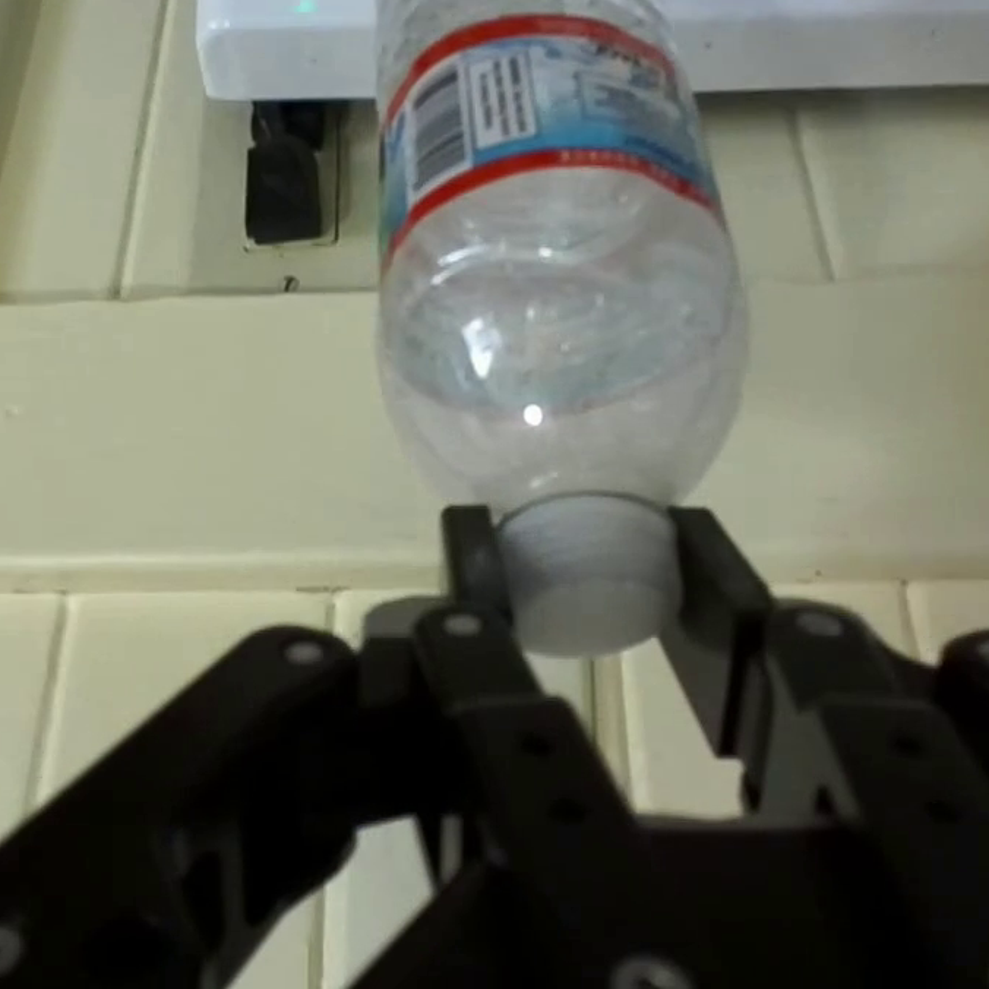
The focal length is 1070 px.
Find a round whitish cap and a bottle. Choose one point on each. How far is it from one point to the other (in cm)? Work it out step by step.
Round whitish cap: pixel (587, 544), depth ≈ 15.6 cm
Bottle: pixel (562, 306), depth ≈ 16.7 cm
Gap in the image plane ≈ 3.6 cm
Depth gap = 16.7 − 15.6 = 1.1 cm
Straight-line distance = √(gap in the image plane² + depth gap²) = √(3.6² + 1.1²) = 3.8 cm
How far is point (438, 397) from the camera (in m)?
0.174
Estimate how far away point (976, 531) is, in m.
0.306
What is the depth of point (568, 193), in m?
0.170
